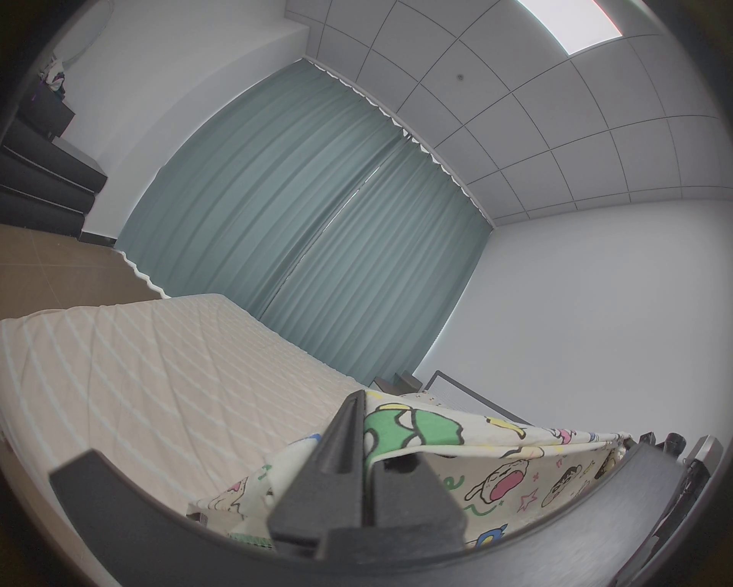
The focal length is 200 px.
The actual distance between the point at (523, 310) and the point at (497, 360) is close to 0.50 m.
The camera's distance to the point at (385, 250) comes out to 1.90 m.
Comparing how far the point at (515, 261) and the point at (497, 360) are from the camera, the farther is the point at (515, 261).
